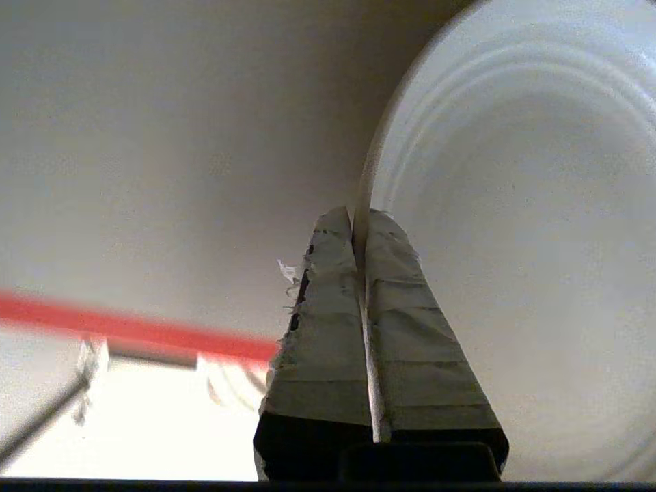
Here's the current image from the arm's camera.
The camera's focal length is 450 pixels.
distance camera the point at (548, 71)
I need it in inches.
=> 6.3 in
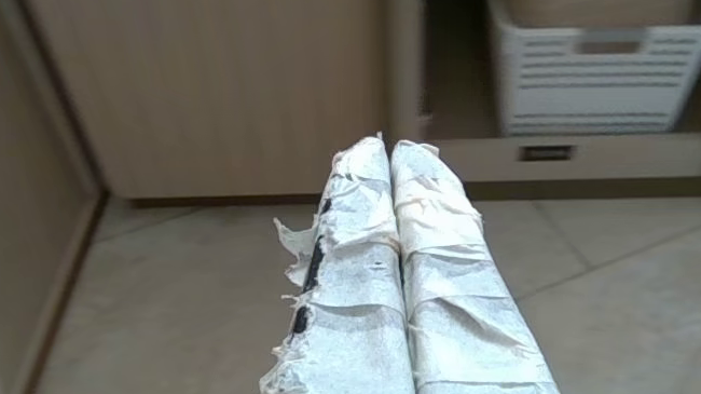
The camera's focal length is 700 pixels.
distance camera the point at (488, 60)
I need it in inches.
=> 40.4 in
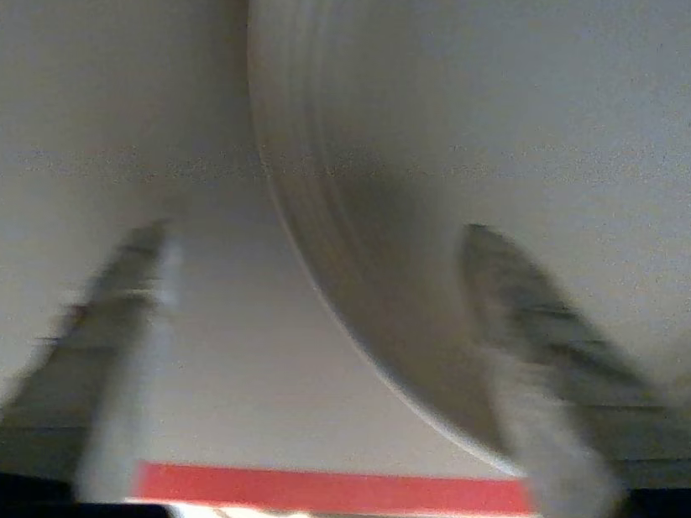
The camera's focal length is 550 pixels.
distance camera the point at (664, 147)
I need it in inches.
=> 6.6 in
